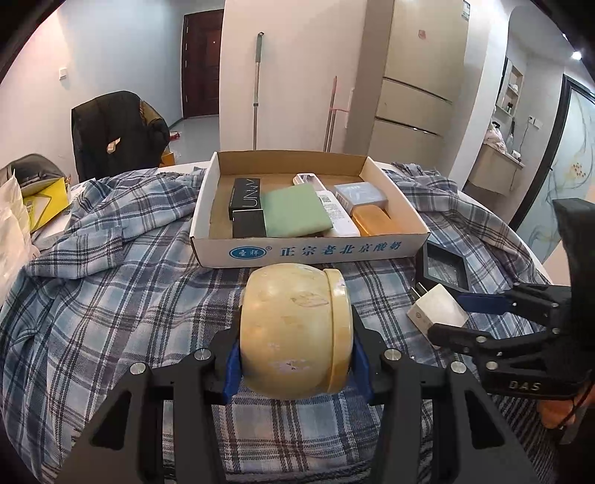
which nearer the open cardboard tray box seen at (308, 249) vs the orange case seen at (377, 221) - the open cardboard tray box
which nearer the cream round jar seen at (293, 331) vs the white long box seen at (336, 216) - the cream round jar
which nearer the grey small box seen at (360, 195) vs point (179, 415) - point (179, 415)
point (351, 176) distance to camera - 35.7 cm
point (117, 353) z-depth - 13.0 cm
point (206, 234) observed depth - 21.9 cm
